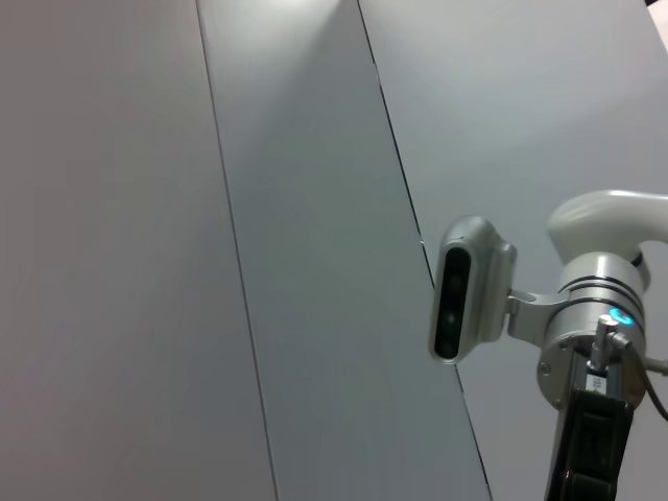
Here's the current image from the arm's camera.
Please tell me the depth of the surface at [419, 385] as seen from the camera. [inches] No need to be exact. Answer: The range from the camera to the surface at [419, 385] is 32 inches.
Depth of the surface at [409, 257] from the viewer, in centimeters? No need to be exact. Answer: In camera coordinates, the surface at [409, 257] has a depth of 91 centimeters.
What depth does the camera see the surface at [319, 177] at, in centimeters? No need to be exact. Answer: From the lens, the surface at [319, 177] is about 79 centimeters away.
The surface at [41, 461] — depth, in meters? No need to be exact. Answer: From where the picture was taken, the surface at [41, 461] is about 0.42 meters away.
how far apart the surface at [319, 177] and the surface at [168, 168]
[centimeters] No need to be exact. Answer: Between the surface at [319, 177] and the surface at [168, 168], the distance is 24 centimeters.
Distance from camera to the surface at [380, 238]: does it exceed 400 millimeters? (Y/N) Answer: Y.
